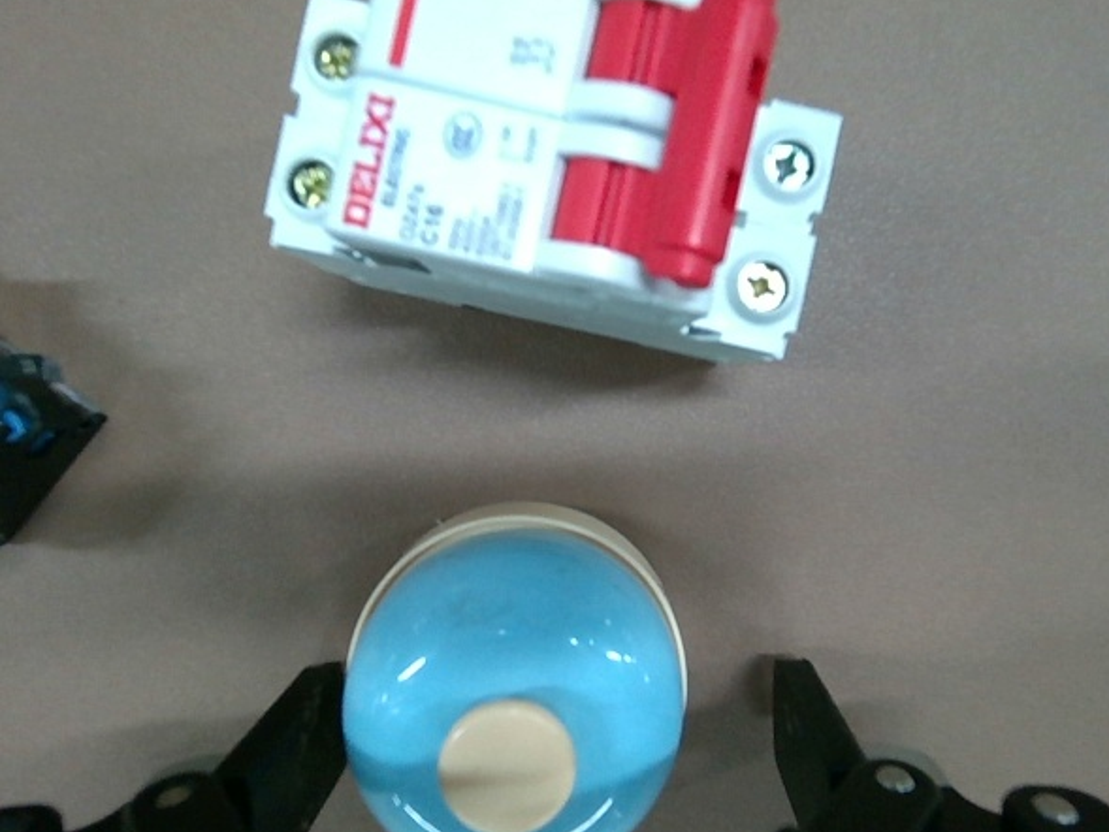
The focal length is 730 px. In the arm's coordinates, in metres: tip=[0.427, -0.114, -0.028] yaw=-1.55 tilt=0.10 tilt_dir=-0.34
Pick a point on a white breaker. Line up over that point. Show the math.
White breaker: pixel (454, 93)
Where the gripper would land: (558, 676)
Gap right in the picture: about -0.008 m
Gap up in the picture: about 0.096 m
Picture right, in the arm's axes = (cos(yaw), sin(yaw)) = (cos(-1.55), sin(-1.55)) = (0.021, -1.000)
Picture up, in the arm's axes = (-sin(yaw), cos(yaw)) = (1.000, 0.021)
Move = gap right * picture right + gap up * picture up = -0.008 * (0.021, -1.000) + 0.096 * (1.000, 0.021) = (0.096, 0.010) m
Target = tip + move = (0.427, -0.114) + (0.096, 0.010) = (0.523, -0.104) m
Distance to move = sqrt(0.096^2 + 0.010^2) = 0.097 m
Lined up already (within 0.02 m)? 0.097 >= 0.02, so no
